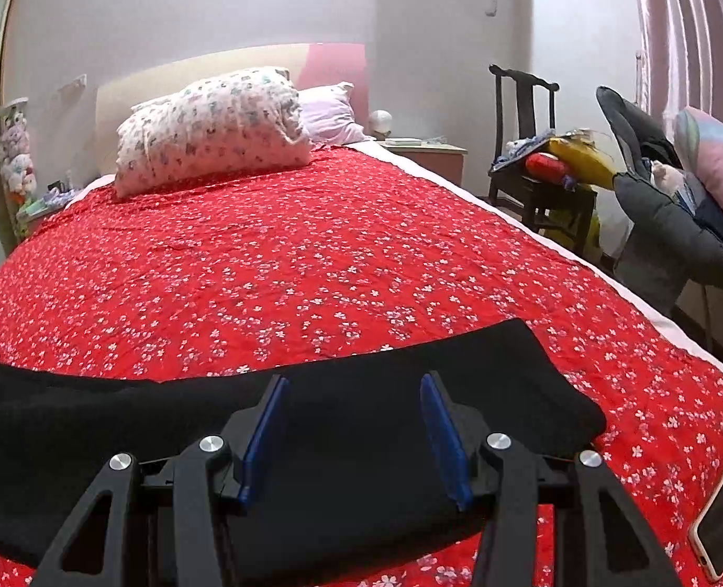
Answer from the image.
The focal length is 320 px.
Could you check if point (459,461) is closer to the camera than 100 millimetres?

yes

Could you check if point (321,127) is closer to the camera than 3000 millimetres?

yes

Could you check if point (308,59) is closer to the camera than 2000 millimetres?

yes

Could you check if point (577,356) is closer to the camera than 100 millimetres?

no

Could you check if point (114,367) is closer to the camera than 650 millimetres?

yes

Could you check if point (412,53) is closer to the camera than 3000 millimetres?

yes

